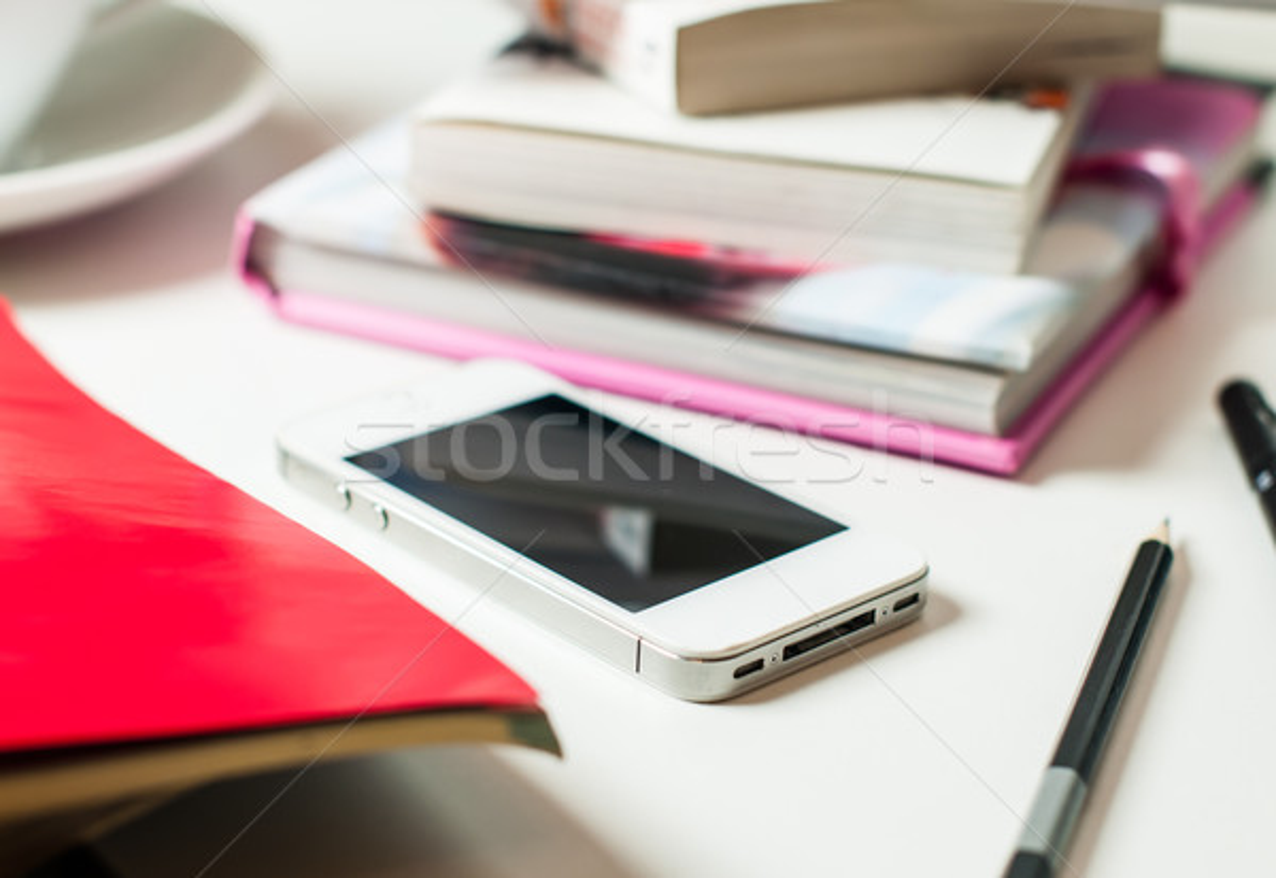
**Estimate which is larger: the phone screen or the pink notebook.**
The pink notebook is bigger in reality.

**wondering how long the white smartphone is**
I'd say 104 mm.

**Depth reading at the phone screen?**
Looks like 379 mm.

